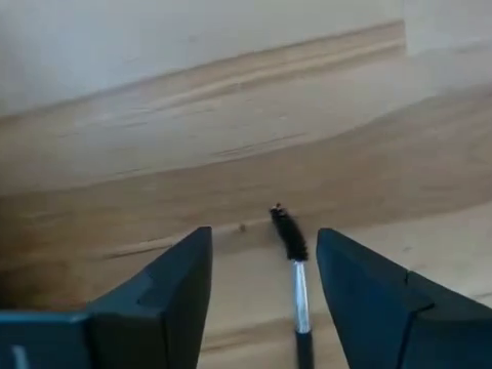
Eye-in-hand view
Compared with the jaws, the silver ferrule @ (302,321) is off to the right.
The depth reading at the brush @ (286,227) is 0.128 m.
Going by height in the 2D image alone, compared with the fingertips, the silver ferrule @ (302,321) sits lower.
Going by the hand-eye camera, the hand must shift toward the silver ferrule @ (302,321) down.
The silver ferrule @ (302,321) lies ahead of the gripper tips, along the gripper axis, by 0.018 m.
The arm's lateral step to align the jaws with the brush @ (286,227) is 0.008 m to the right.
